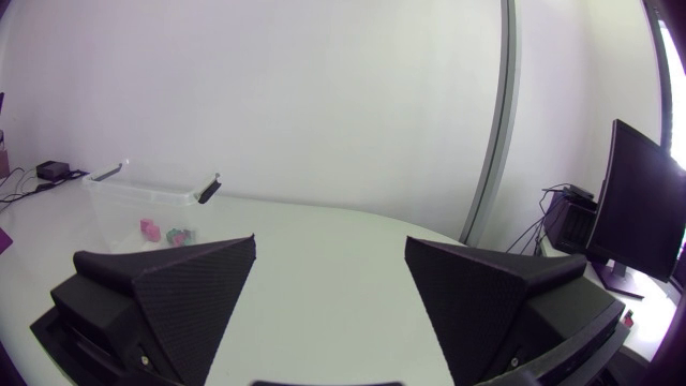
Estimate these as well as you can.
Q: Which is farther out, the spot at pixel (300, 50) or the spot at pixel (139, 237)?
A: The spot at pixel (300, 50)
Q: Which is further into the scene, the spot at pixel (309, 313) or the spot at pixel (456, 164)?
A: The spot at pixel (456, 164)
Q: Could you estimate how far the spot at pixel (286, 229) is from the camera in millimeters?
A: 634 mm
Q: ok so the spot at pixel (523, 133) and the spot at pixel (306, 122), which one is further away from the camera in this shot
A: The spot at pixel (523, 133)
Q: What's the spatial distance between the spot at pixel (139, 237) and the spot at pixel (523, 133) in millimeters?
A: 1422 mm
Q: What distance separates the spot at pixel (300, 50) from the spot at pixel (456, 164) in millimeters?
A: 697 mm
